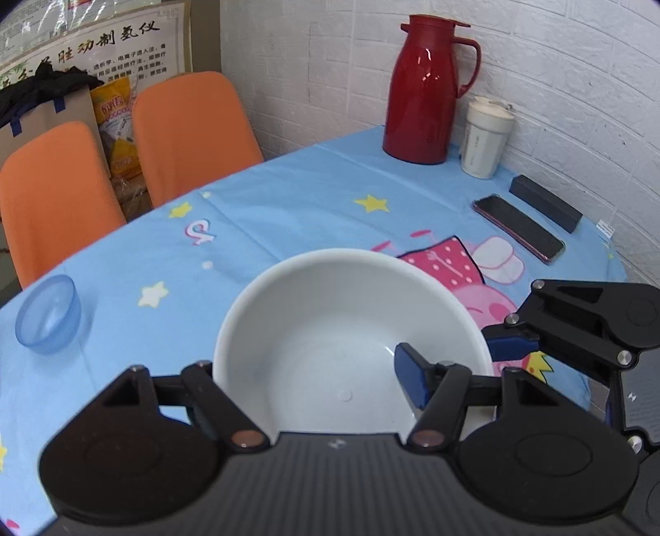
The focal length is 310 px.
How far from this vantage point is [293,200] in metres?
0.43

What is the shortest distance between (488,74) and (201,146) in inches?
30.22

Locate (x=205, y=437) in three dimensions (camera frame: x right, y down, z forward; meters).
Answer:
(-0.030, 0.036, 0.057)

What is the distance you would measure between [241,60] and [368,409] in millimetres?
1259

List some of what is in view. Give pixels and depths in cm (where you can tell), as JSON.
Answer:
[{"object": "red thermos", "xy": [425, 90], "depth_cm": 46.0}, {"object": "small blue bowl", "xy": [47, 315]}, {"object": "white cup", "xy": [487, 138], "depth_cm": 46.3}, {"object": "black box", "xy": [544, 202], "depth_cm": 44.4}, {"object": "phone", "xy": [517, 226], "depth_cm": 40.2}, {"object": "white bowl", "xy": [330, 330], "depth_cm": 14.9}]

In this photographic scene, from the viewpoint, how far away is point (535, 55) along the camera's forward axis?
36.1 centimetres

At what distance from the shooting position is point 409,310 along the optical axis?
0.477 ft

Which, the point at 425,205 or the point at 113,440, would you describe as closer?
the point at 113,440

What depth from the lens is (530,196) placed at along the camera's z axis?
18.22 inches

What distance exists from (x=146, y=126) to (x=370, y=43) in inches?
24.47

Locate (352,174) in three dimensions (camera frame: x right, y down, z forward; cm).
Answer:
(2.0, -16.7, 49.5)

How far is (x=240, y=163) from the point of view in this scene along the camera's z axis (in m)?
0.88

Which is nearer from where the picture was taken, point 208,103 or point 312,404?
point 312,404

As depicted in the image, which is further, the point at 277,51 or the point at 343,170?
the point at 277,51

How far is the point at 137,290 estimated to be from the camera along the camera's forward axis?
0.960 feet

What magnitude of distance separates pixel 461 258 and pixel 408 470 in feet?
1.10

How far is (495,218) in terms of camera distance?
41.2 centimetres

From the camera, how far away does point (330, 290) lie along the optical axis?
0.14m
